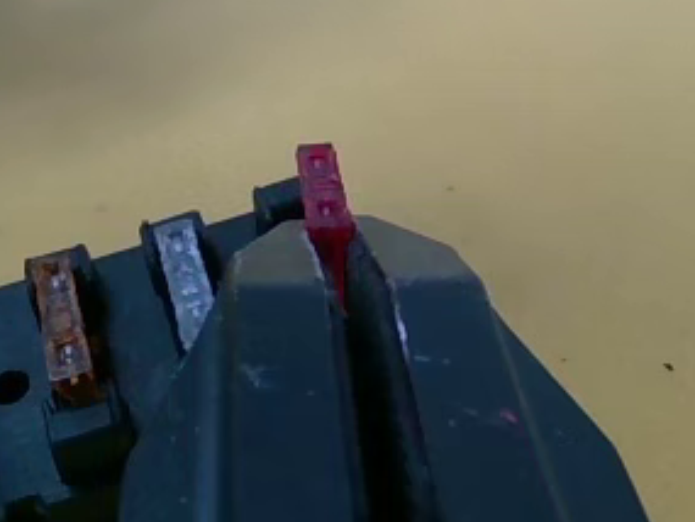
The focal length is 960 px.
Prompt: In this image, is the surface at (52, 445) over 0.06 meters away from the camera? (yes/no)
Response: Yes.

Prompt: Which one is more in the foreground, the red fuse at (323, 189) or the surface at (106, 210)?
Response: The red fuse at (323, 189).

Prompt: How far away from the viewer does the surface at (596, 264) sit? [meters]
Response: 0.161 meters.

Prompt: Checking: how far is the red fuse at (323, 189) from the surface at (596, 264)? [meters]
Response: 0.061 meters.

